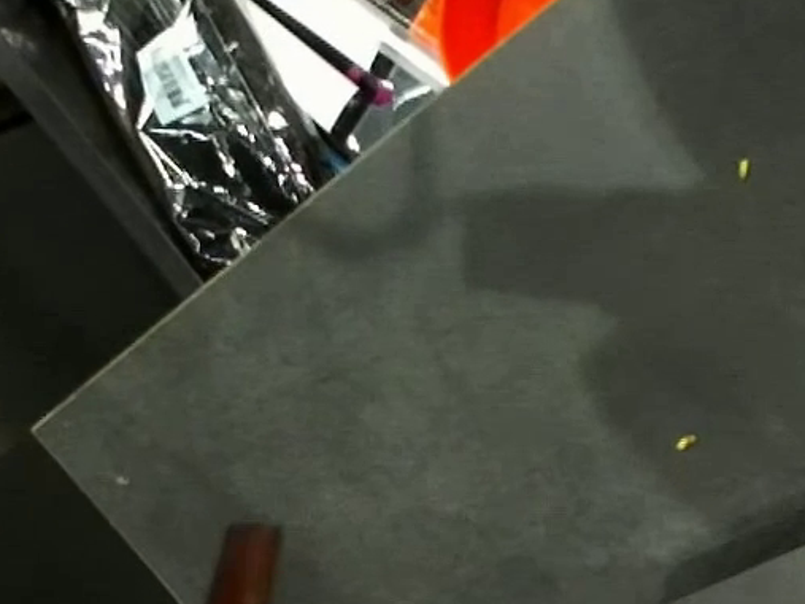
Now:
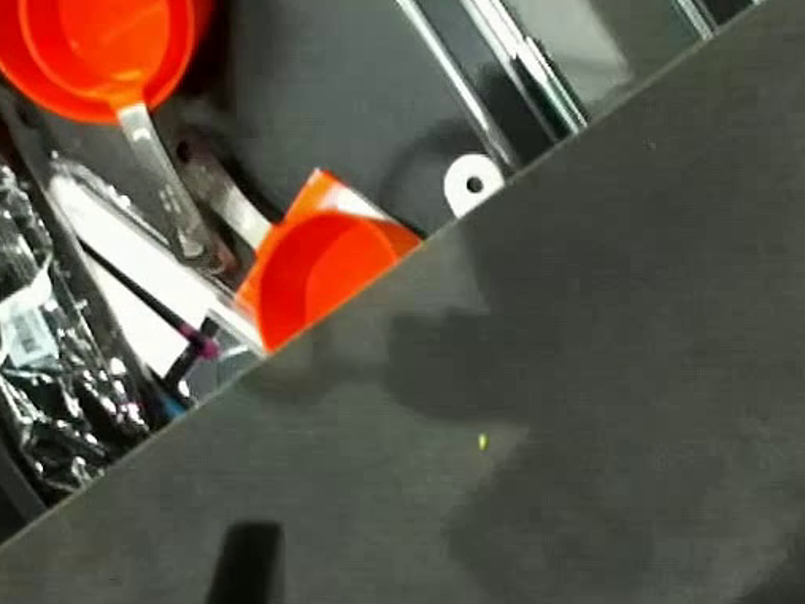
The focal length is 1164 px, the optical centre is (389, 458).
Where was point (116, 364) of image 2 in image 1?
[275, 117]
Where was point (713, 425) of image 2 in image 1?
out of view
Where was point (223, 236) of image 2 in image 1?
out of view
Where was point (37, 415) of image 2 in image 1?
[189, 180]
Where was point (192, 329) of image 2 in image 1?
[361, 70]
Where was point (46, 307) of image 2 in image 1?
[193, 51]
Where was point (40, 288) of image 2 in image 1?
[184, 29]
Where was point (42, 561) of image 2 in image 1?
[203, 340]
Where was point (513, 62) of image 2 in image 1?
out of view
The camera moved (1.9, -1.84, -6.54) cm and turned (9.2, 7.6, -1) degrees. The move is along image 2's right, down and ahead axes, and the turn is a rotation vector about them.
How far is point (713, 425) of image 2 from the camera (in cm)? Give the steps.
Match in image 1: out of view, so can't triangulate
Depth by eye ≈ 37.6 cm
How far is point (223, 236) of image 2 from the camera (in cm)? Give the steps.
Match in image 1: out of view, so can't triangulate
Depth by eye ≈ 52.5 cm
